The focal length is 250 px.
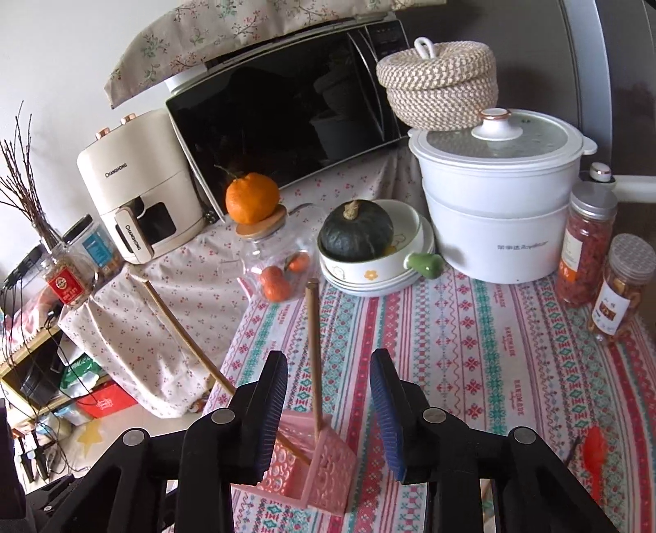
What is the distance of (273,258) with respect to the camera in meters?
0.471

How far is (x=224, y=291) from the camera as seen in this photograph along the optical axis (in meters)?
0.659

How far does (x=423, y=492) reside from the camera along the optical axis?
21.6 cm

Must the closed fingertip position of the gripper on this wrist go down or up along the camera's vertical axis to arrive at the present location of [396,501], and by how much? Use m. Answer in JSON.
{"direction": "down", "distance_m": 0.174}

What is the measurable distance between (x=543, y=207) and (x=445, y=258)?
0.564ft

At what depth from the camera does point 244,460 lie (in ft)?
0.210

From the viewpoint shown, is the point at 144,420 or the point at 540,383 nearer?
the point at 540,383

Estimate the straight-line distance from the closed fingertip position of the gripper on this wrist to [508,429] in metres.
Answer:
0.233

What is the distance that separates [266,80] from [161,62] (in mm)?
182

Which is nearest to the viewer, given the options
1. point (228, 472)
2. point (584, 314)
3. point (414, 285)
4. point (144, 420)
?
point (228, 472)

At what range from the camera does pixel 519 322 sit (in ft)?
1.024

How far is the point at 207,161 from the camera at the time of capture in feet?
1.532

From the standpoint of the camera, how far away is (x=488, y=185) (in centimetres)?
27.0

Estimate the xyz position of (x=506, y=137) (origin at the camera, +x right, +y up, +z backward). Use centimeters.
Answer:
(21.4, 16.7, -28.9)

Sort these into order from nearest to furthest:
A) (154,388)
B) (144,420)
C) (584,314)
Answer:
(584,314) → (154,388) → (144,420)

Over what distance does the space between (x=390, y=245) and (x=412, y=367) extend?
0.167 metres

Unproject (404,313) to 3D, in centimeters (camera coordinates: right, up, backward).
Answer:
(10.0, -5.0, -39.1)

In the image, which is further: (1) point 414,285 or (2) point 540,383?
(1) point 414,285

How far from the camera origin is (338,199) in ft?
2.055

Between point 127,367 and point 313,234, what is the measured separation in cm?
56.2

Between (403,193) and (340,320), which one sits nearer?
(340,320)

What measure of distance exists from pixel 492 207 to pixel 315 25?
42.9 centimetres

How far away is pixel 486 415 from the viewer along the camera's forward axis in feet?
0.823

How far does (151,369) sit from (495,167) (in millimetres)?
782

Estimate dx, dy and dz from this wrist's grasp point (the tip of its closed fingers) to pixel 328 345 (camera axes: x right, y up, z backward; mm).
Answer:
(-2, -56, -262)

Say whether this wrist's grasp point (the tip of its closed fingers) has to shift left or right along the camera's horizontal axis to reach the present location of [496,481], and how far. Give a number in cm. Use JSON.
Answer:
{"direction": "right", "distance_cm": 4.4}

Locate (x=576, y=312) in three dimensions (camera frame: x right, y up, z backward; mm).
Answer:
(312, -46, -284)
